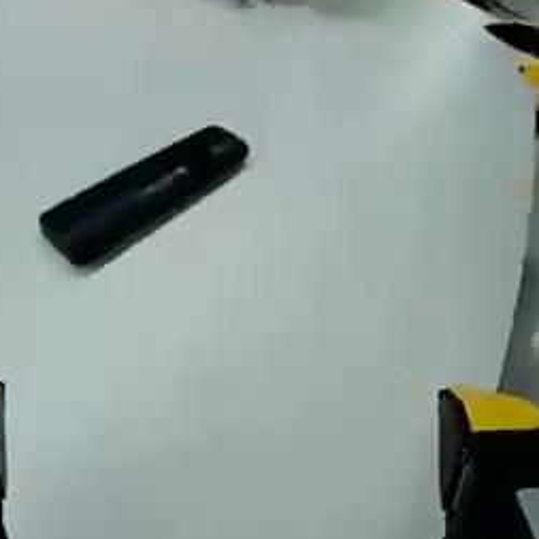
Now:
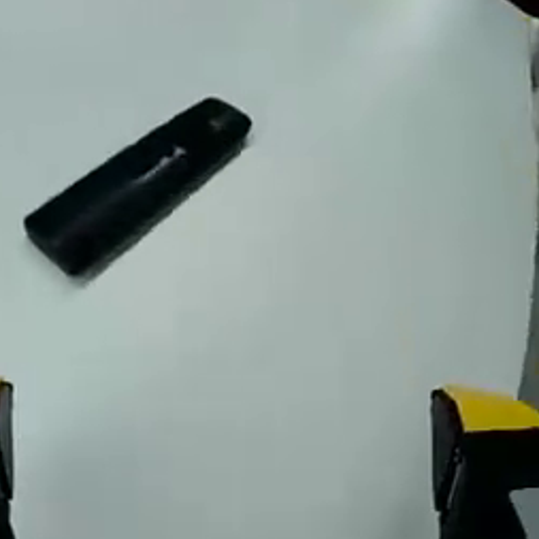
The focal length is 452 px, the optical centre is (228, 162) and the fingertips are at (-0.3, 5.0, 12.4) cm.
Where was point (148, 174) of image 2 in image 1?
[152, 187]
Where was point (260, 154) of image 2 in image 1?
[260, 176]
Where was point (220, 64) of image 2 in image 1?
[227, 99]
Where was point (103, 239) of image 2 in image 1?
[104, 242]
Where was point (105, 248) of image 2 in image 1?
[106, 248]
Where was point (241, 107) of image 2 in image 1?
[240, 135]
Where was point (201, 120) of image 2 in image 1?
[203, 145]
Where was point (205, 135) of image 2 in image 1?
[206, 158]
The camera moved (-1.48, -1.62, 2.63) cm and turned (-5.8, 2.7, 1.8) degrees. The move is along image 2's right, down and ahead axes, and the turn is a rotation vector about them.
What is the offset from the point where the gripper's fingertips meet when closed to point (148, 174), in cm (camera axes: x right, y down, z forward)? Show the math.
Match in image 1: (152, 187)
Lens distortion: small
With the camera's turn undone = (152, 187) rotated by (5.8, -2.7, -1.8) degrees = (130, 144)
Disparity in y = 144 - 174 = -30 px
Pixels from centre = 144 - 162 = -18 px
Depth = (focal length * move down - pixels from centre * move ahead) / disparity = (452 * (-1.62) - (-18) * 2.63) / (-30) = (-732.24 - (-47.34)) / (-30) = -684.9 / (-30) = 22.8 cm
Right of the camera = (x - centre x) * depth / focal length = (148 - 228) * 22.8 / 452 = -4.0 cm
Down from the camera = (y - centre y) * depth / focal length = (174 - 162) * 22.8 / 452 = 0.6 cm
From the fingertips = (right, down, depth) - fingertips = (-4.0, 0.6, 22.8) - (-0.3, 5.0, 12.4) = (-3.7, -4.4, 10.4) cm
If I closed now, would that point be between the fingertips? no
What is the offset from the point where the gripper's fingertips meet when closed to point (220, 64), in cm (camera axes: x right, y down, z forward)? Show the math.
Match in image 1: (227, 99)
Lens distortion: small
With the camera's turn undone = (227, 99) rotated by (5.8, -2.7, -1.8) degrees = (203, 52)
Disparity in x = 203 - 220 = -17 px
Pixels from centre = 203 - 228 = -25 px
Depth = (focal length * move right - pixels from centre * move ahead) / disparity = (452 * (-1.48) - (-25) * 2.63) / (-17) = (-668.96 - (-65.75)) / (-17) = -603.21 / (-17) = 35.5 cm
Right of the camera = (x - centre x) * depth / focal length = (220 - 228) * 35.5 / 452 = -0.6 cm
Down from the camera = (y - centre y) * depth / focal length = (64 - 162) * 35.5 / 452 = -7.7 cm
From the fingertips = (right, down, depth) - fingertips = (-0.6, -7.7, 35.5) - (-0.3, 5.0, 12.4) = (-0.3, -12.7, 23.1) cm
If I closed now, would that point be between the fingertips? no
